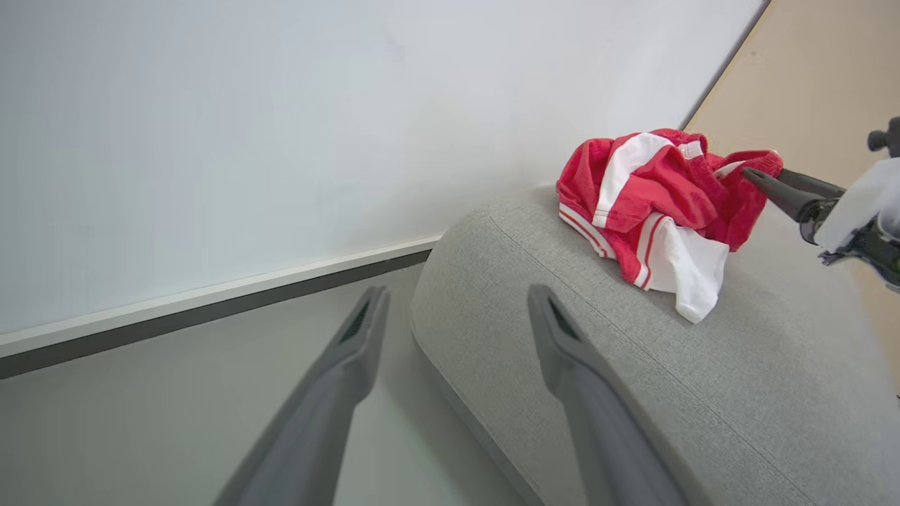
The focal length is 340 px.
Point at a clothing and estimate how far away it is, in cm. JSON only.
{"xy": [661, 202], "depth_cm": 35.6}
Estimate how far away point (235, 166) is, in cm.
43.1
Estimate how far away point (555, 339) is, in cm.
8.4
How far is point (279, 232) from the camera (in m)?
0.535
